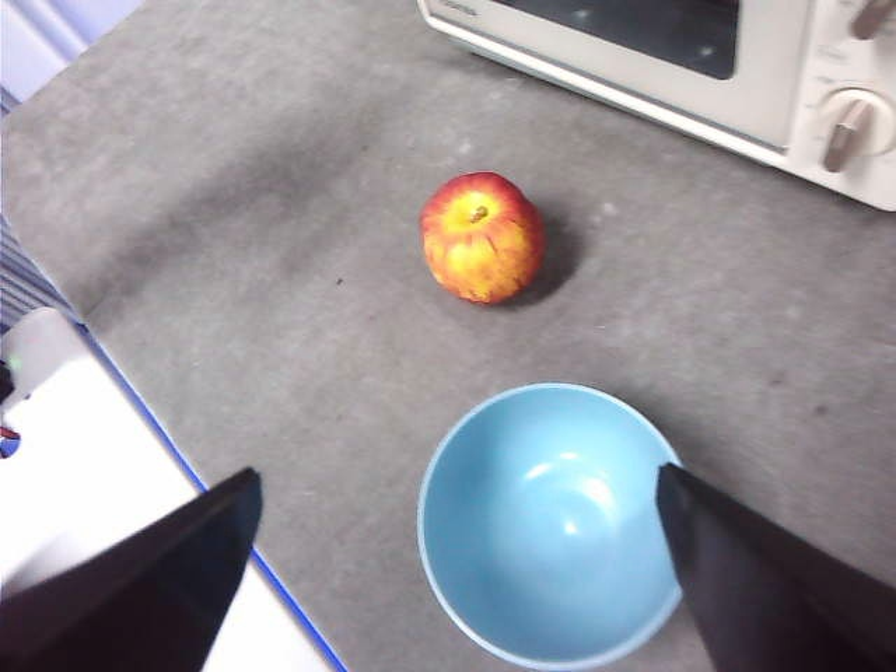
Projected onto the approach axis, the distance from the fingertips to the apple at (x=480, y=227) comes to 24.5 centimeters.
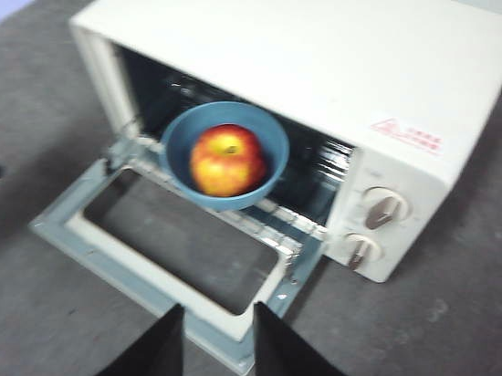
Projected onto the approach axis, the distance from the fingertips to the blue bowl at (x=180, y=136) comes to 31.3 centimeters.
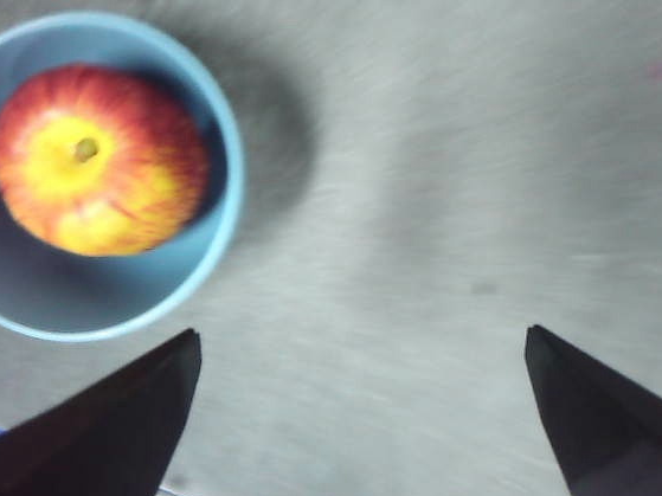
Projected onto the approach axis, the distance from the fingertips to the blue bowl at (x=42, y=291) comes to 8.0 centimeters.
